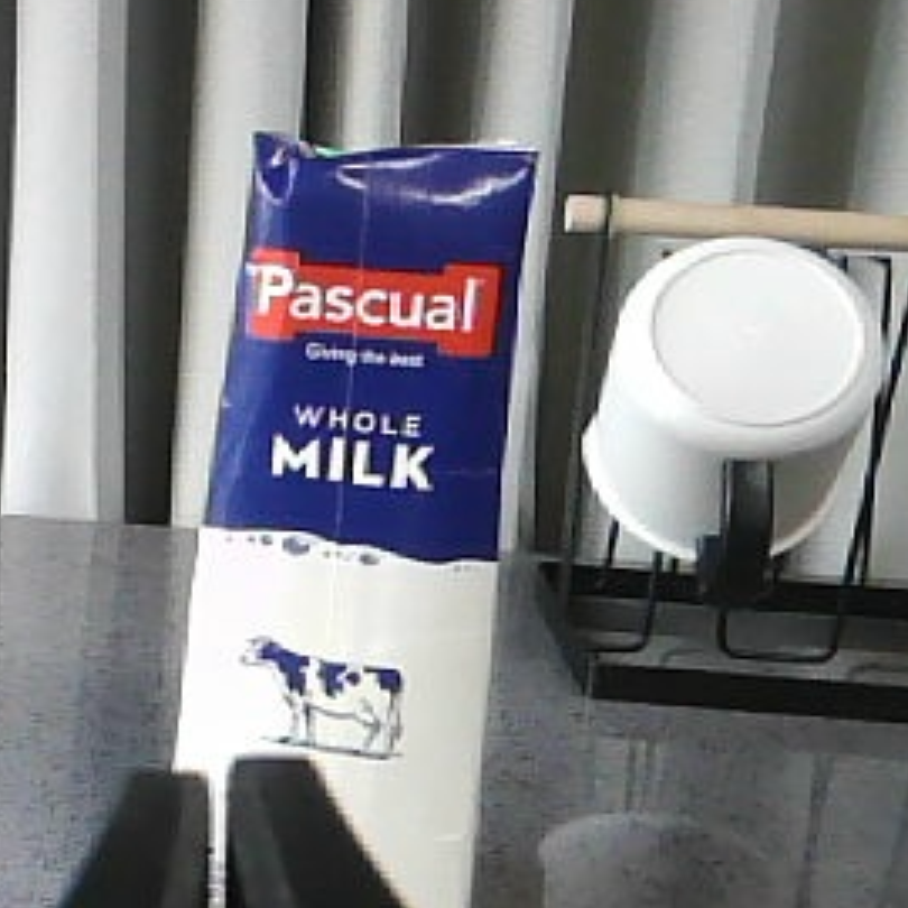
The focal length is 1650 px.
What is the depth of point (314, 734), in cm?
38.8
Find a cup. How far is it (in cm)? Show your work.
Pixel: (741, 378)
Edge pixels: (665, 552), (792, 248)
Apparent size = sqrt((792 - 665)**2 + (552 - 248)**2) = 329 px
Physical size ~ 11.6 cm
Depth = focal length * physical size / apparent size = 1650 * 11.6 / 329 = 58.2 cm
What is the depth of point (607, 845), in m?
0.490
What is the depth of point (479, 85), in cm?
75.0
